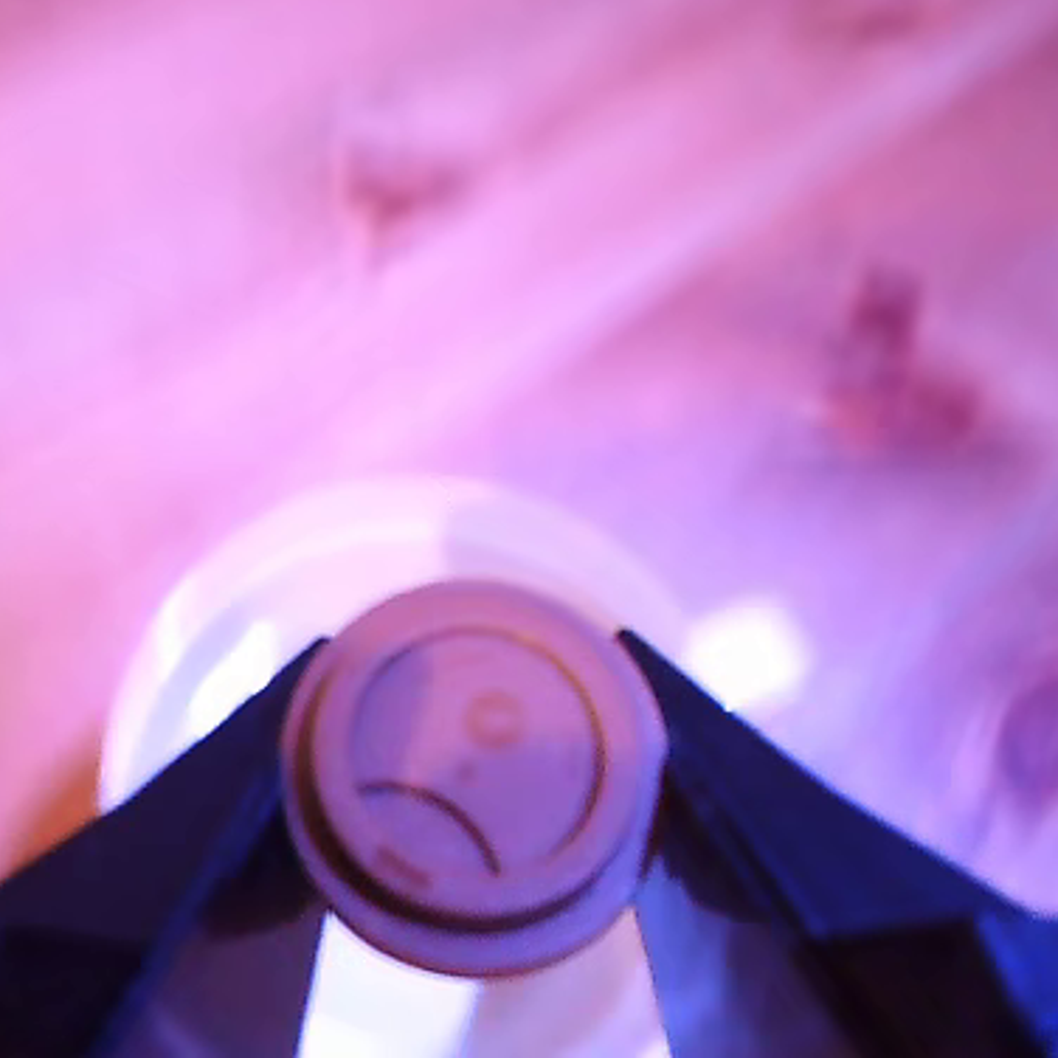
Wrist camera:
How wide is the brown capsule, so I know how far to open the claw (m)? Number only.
0.030

